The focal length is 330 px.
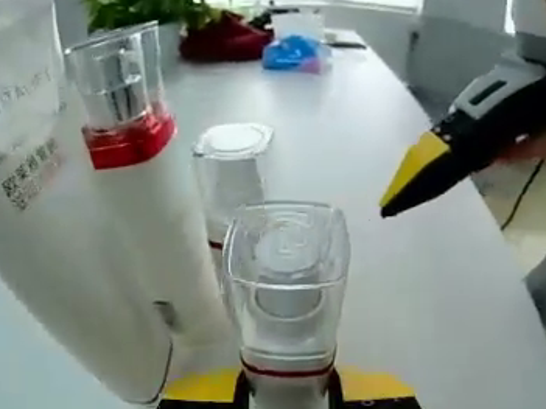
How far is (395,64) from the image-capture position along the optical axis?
1977 mm

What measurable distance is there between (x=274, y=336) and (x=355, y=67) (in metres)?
0.77

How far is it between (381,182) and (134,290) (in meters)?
0.26

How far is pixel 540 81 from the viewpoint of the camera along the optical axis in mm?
120

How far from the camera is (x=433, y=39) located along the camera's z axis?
1195 millimetres

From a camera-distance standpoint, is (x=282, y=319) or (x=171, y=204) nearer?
(x=282, y=319)

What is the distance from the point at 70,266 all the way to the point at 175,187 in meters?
0.06

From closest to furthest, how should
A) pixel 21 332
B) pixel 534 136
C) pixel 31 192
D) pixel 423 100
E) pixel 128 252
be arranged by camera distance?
pixel 31 192 → pixel 128 252 → pixel 534 136 → pixel 21 332 → pixel 423 100

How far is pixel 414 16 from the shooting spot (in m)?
1.77

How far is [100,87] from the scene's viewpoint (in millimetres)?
98

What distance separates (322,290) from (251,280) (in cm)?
1.5

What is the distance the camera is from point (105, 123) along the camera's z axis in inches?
4.08

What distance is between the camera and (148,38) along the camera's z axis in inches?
4.28

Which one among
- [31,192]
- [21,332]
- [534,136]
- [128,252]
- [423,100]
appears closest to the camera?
[31,192]

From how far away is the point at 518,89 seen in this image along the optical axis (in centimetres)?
12.7

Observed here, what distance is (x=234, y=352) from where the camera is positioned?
0.17 meters

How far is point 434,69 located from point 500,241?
1324mm

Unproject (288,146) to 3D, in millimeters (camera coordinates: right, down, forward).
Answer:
(18, -67, 379)

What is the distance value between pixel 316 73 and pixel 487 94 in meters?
0.57

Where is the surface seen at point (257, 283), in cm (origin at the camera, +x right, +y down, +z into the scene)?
(-0.3, 1.6, 6.6)

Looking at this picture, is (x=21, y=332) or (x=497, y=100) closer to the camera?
(x=497, y=100)

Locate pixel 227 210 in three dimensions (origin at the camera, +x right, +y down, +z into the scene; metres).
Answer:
(-0.016, 0.002, 0.119)
